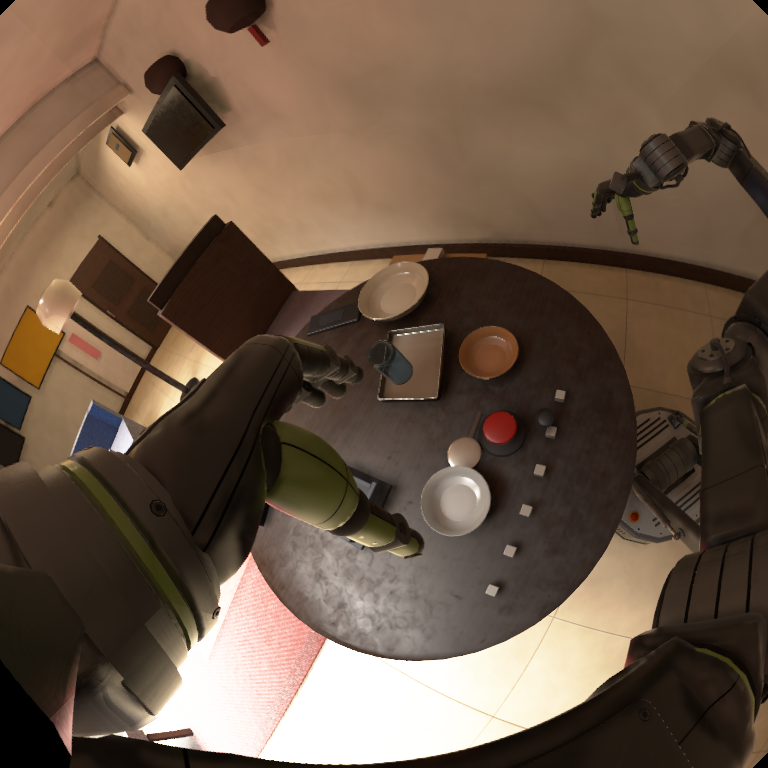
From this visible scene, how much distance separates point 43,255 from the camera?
8.479 feet

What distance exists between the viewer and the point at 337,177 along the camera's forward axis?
1919 mm

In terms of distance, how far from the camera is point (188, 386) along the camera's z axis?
10.274ft

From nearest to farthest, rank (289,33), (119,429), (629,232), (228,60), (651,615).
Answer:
(629,232), (651,615), (289,33), (228,60), (119,429)

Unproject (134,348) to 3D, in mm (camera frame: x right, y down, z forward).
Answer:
(-4244, -604, 4291)

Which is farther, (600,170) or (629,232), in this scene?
(600,170)

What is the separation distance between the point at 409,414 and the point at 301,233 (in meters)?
2.528

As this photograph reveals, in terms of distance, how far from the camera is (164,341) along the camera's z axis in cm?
456.8

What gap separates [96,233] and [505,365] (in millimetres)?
5968

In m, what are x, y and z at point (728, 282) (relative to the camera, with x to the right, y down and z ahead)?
(2.019, -0.595, 1.022)

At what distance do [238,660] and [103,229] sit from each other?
232.22 inches

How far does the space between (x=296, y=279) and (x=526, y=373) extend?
2.869 metres

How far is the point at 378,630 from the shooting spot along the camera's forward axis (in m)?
0.591

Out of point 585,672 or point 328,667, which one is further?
point 328,667

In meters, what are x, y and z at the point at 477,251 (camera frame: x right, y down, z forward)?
(0.646, -0.915, 2.025)

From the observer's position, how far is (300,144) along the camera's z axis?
171.1 centimetres

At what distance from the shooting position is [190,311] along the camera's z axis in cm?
124.1

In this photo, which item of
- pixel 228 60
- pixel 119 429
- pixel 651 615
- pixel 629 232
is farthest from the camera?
pixel 119 429

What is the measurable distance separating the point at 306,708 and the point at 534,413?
1.953 meters

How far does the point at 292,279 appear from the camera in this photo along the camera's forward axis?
10.304 ft

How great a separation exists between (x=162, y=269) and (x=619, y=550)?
6.497m

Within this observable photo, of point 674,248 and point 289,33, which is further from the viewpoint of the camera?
point 674,248

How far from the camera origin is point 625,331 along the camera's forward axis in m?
1.341
